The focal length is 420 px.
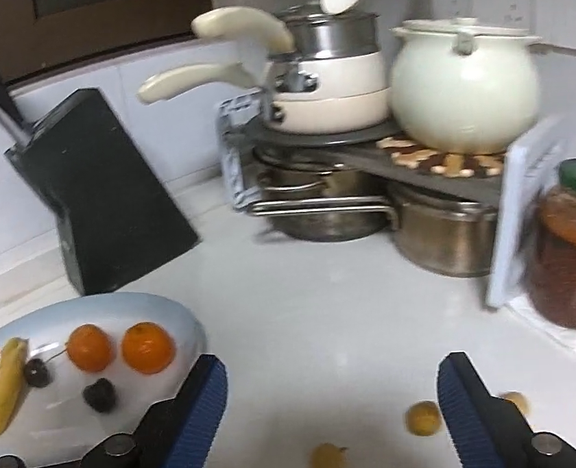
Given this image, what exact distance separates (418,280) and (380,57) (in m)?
0.27

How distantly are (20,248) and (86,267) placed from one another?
0.460 feet

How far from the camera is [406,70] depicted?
0.38 m

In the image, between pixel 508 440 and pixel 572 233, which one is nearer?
pixel 508 440

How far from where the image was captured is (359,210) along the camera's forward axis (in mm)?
462

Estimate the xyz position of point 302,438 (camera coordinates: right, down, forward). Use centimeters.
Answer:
(0.8, 15.1, 28.8)

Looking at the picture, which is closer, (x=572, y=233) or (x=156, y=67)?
(x=572, y=233)

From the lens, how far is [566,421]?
25.1 centimetres

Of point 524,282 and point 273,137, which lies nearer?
point 524,282

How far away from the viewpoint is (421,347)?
35.4cm

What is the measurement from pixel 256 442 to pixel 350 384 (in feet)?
0.30

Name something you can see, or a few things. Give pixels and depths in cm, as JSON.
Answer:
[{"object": "black knife block", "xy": [99, 203], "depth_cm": 43.8}, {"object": "cherry", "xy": [38, 373], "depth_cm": 33.9}, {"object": "white table", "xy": [326, 286], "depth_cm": 45.0}, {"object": "dark fruit", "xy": [101, 397], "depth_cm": 31.2}]

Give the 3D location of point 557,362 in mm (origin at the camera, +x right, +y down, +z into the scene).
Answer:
(234, 113, 304)

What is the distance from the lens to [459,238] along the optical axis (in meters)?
0.41

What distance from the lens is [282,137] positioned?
1.611ft

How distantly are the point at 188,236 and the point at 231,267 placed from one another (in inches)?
3.11

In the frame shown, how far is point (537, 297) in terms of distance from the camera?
0.35m

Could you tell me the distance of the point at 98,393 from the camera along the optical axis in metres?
0.31
